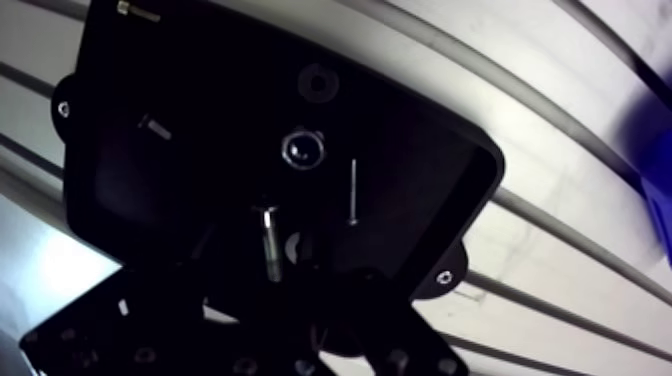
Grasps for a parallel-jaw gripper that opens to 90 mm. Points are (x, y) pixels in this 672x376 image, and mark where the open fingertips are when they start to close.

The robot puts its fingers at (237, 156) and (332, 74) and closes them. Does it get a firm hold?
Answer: No

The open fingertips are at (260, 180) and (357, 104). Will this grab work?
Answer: Yes

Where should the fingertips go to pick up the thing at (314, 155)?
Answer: [[262, 130], [348, 158]]

